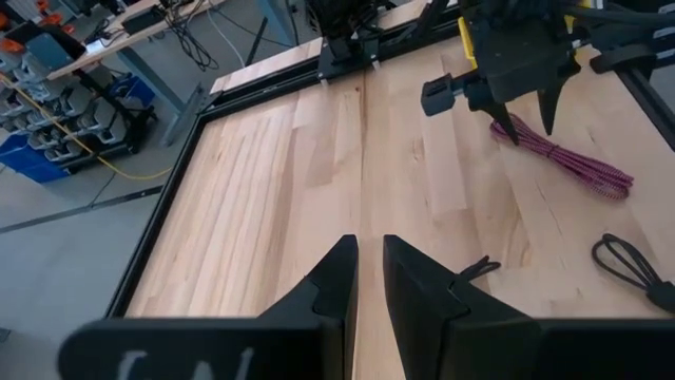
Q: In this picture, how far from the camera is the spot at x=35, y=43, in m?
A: It's roughly 2.172 meters from the lens.
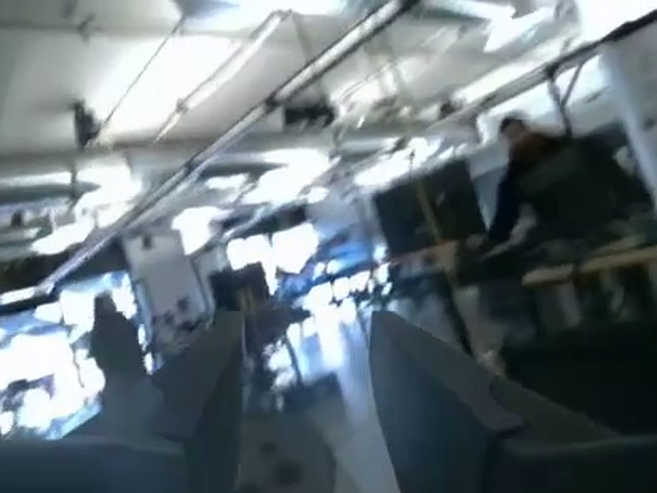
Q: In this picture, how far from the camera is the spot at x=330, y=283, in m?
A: It's roughly 4.503 meters from the lens.
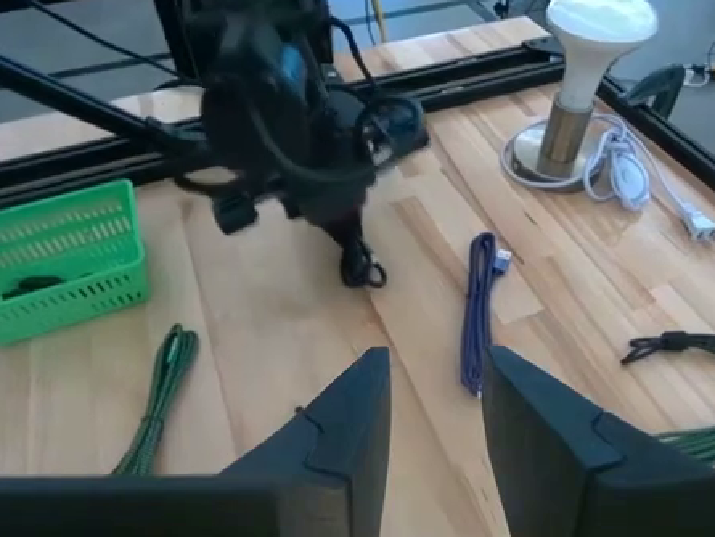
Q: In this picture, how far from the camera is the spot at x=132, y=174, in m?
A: It's roughly 0.569 meters from the lens.
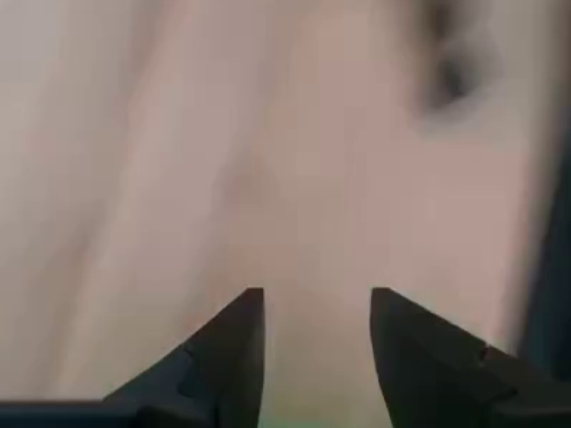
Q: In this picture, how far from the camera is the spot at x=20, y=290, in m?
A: It's roughly 0.198 meters from the lens.
